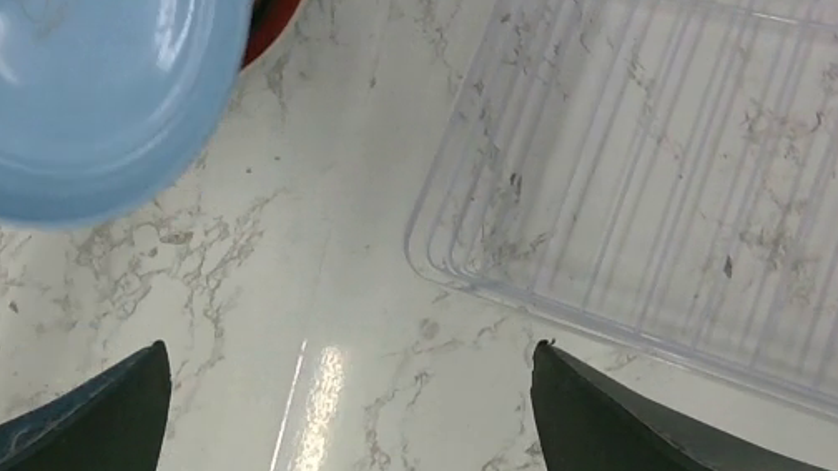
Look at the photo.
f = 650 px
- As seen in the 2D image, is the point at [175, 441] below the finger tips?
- yes
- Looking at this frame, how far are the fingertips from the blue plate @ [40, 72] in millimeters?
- 193 millimetres
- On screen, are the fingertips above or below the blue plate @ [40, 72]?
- below
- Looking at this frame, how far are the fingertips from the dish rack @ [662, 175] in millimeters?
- 309 millimetres
